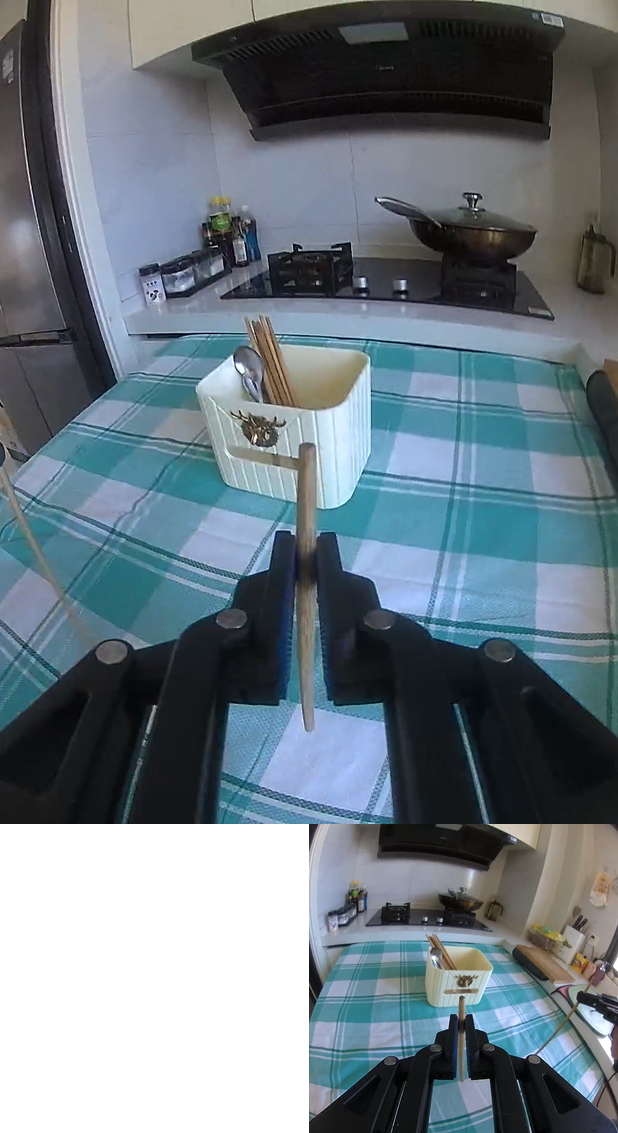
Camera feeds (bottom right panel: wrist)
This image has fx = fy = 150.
Which lies at the greater depth: the cream utensil holder at x=459, y=978 or the gas hob at x=425, y=918?

Seen from the camera, of the cream utensil holder at x=459, y=978 and the gas hob at x=425, y=918 the further one is the gas hob.

Say which is more distant from the camera: the teal checked tablecloth at x=366, y=1014 or the lidded wok at x=461, y=901.

Comparing the teal checked tablecloth at x=366, y=1014 with the lidded wok at x=461, y=901, the object at greater depth is the lidded wok.

Looking at this photo, would you say the surface at x=406, y=935 is nearer to the camera than the metal spoon at x=436, y=958? Yes or no?

no

Which has more distance from the camera: the surface at x=582, y=992 or the surface at x=535, y=874?

Between the surface at x=535, y=874 and the surface at x=582, y=992, the one lying at greater depth is the surface at x=535, y=874.

What's the distance from my viewpoint to the surface at x=359, y=1000? Give it in inches.

The distance from the camera to the surface at x=359, y=1000 is 13.0 inches.

Is the surface at x=473, y=1008 farther from the camera than the surface at x=397, y=960, or is it the other way around?

Of the surface at x=473, y=1008 and the surface at x=397, y=960, the one farther from the camera is the surface at x=397, y=960.

How far off is the surface at x=556, y=985 from whoever took this picture? Give it in inches.

The surface at x=556, y=985 lies at roughly 20.4 inches from the camera.

